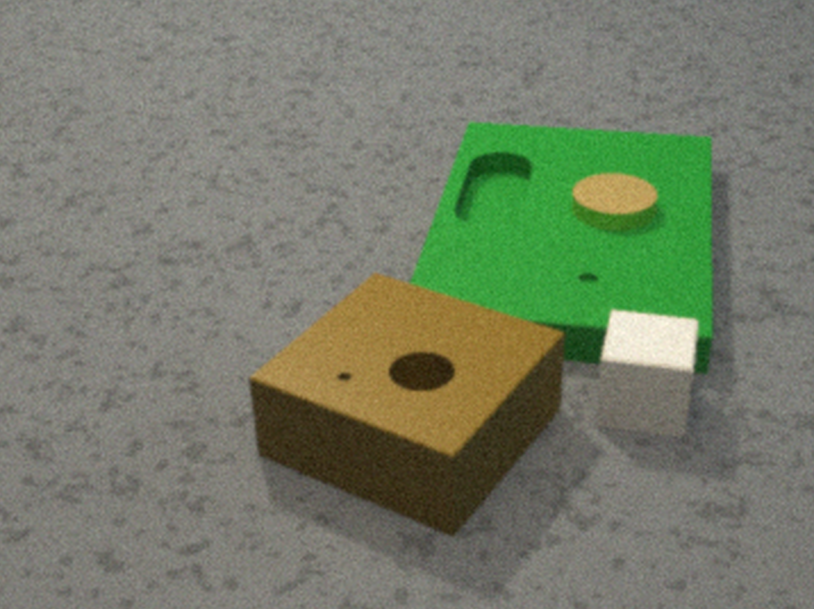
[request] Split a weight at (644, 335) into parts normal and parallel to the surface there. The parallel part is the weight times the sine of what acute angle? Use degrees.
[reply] 0°
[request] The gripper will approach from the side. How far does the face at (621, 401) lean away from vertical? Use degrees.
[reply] 0°
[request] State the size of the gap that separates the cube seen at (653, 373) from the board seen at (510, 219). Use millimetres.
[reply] 7 millimetres
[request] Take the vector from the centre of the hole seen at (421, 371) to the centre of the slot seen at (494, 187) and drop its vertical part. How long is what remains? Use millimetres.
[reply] 159 millimetres
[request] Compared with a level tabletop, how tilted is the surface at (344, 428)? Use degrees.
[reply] 89°
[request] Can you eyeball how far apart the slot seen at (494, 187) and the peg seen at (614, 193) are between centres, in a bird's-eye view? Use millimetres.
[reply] 54 millimetres
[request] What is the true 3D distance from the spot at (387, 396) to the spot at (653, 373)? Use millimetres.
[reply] 90 millimetres
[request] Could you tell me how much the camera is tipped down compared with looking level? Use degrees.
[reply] 34°
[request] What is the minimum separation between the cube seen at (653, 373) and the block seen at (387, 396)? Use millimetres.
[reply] 13 millimetres
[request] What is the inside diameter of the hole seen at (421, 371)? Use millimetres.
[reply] 22 millimetres
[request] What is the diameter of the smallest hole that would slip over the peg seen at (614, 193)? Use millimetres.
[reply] 35 millimetres
